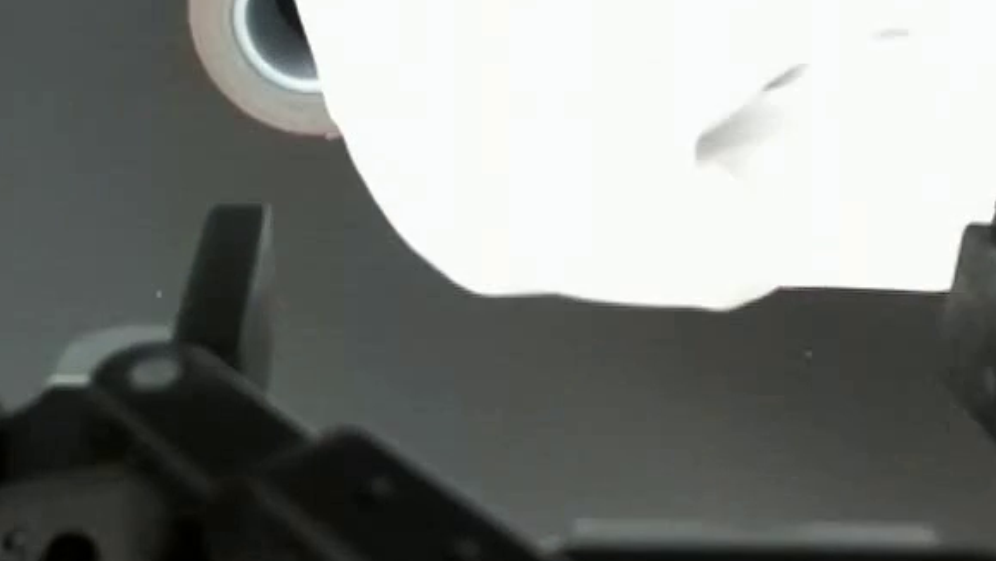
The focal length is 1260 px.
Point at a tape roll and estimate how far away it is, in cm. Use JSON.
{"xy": [219, 40], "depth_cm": 27.8}
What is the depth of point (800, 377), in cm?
30.4
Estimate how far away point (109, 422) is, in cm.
10.9
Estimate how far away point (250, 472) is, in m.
0.09
